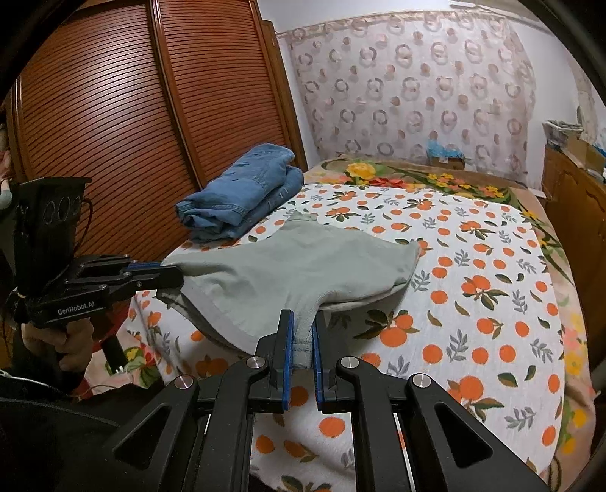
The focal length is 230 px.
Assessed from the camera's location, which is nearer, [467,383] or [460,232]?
[467,383]

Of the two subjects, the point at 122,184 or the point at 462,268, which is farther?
the point at 122,184

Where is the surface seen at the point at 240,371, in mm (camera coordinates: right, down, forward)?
(-21, 39, 74)

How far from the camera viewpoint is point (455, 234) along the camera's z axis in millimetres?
336

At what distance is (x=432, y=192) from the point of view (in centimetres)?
45.9

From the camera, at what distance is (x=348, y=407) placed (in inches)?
2.66

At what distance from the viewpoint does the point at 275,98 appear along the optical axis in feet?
3.755

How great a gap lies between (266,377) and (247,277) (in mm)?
121

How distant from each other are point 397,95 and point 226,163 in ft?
5.104

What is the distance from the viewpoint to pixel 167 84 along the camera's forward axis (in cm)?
64.3

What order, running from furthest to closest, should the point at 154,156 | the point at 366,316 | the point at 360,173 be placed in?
the point at 360,173 → the point at 154,156 → the point at 366,316

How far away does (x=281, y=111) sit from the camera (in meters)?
1.198

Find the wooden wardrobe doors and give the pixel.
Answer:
[114,114]

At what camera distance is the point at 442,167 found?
1469mm

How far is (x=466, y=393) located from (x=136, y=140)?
3.537ft

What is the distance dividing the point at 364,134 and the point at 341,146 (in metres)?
0.278

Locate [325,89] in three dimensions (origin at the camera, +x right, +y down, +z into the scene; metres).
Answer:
(0.222, -1.569, 1.755)

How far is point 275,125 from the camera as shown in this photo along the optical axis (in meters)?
1.205
